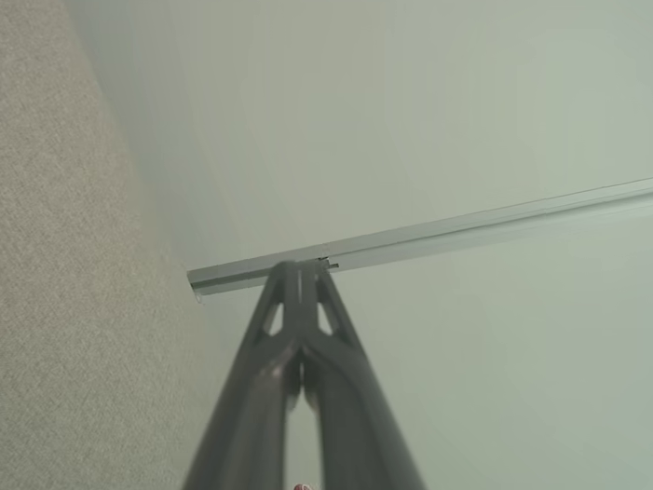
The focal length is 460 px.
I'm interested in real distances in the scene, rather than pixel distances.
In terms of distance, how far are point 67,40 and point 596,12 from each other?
585mm

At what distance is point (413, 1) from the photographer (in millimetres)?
544

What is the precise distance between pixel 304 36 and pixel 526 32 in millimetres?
276

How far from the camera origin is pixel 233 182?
2.194 feet

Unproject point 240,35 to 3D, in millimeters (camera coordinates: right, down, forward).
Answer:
(-109, -266, 565)

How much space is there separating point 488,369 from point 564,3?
0.611 metres

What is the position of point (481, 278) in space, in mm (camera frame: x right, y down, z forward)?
(250, 54, 764)

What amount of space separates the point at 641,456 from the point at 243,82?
109.6 cm

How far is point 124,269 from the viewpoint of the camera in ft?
0.942

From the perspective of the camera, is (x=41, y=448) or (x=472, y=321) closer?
(x=41, y=448)

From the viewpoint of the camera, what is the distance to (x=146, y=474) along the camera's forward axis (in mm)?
274

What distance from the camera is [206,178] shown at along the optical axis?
2.182ft

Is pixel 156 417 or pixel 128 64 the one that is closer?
pixel 156 417

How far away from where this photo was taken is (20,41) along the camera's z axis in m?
0.222

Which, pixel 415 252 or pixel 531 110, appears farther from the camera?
pixel 415 252

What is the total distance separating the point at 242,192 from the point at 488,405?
2.057 feet

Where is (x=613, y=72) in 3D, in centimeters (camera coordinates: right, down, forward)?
(36.9, -22.2, 58.4)

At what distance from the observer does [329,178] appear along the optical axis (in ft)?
2.179

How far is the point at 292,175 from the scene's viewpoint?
2.173 feet

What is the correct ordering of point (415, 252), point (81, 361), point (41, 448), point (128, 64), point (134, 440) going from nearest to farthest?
point (41, 448)
point (81, 361)
point (134, 440)
point (128, 64)
point (415, 252)

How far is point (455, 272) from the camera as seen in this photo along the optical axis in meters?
0.759

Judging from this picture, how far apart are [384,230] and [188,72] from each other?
0.364 meters

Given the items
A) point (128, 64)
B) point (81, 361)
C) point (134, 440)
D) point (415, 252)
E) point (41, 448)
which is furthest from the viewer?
point (415, 252)
